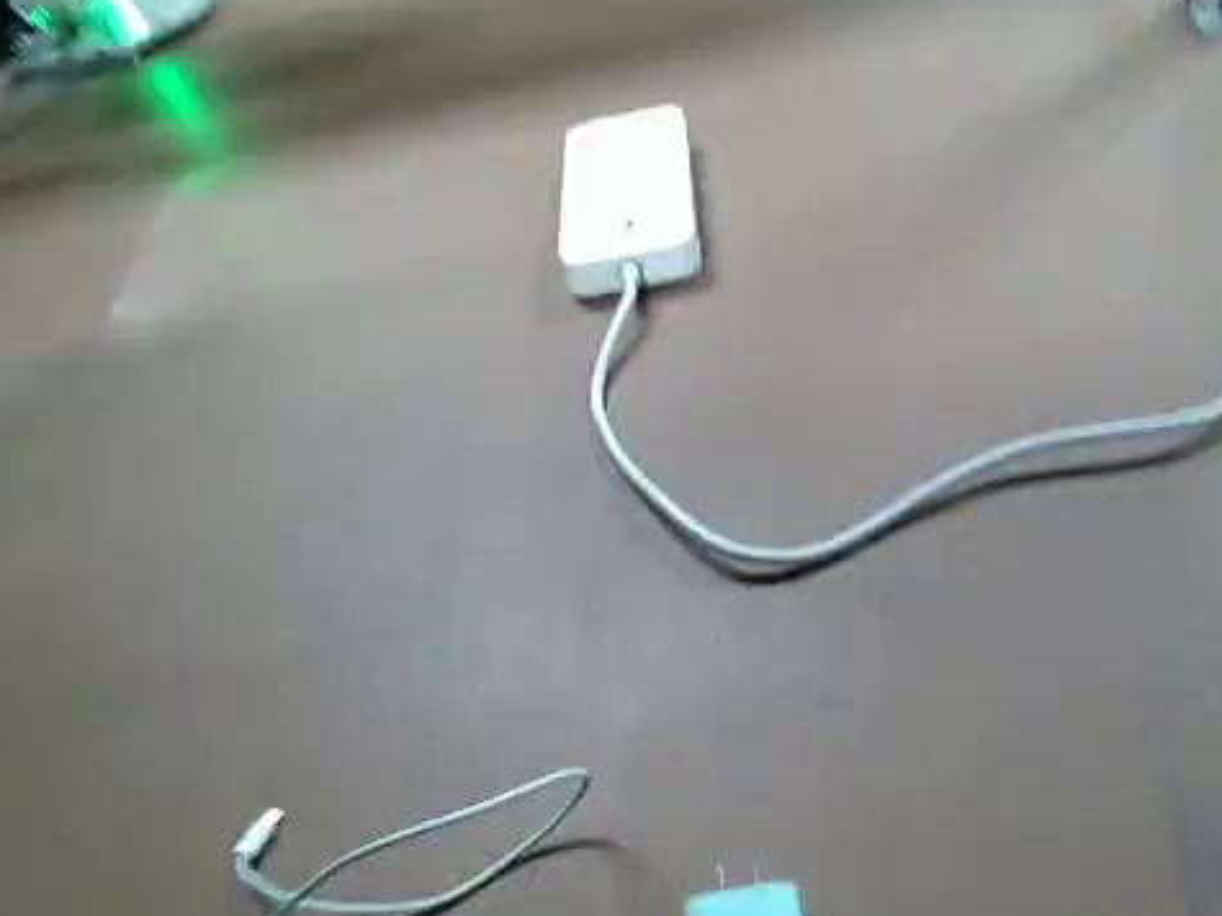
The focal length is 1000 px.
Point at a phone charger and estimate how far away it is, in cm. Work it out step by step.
Location: (629, 183)
Endpoints: (562, 209), (692, 194)
Span in pixels = sqrt((692 - 562)^2 + (209 - 194)^2) = 131 px
Physical span: about 8.8 cm
Depth = focal length * physical span / span in pixels = 1000 * 8.8 / 131 = 67.2 cm
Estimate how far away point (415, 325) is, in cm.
65.9
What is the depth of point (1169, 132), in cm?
63.3
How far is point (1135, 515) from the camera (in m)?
0.453
